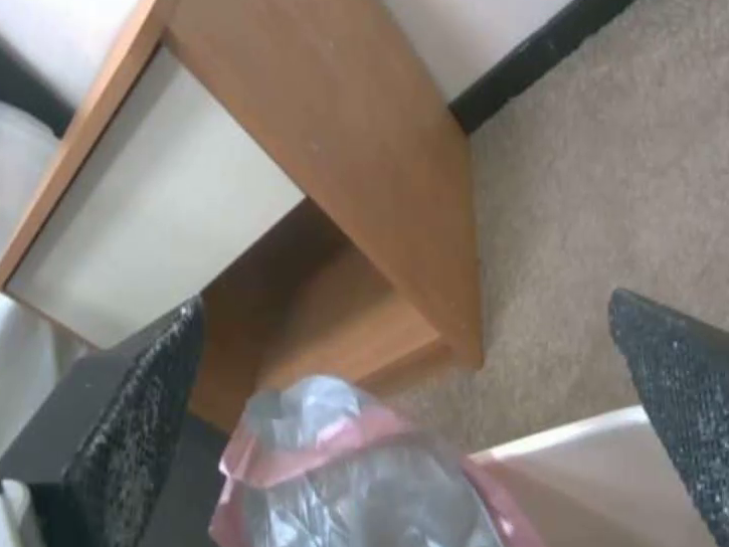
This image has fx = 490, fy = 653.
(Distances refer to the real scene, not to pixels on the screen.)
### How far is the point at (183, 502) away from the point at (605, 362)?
About 65.0 centimeters.

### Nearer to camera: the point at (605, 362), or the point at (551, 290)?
The point at (605, 362).

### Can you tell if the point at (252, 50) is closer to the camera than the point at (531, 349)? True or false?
True.

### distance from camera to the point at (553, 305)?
About 56.5 centimeters.

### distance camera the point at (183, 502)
About 78.3 centimeters.

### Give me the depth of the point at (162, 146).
About 42.4 centimeters.

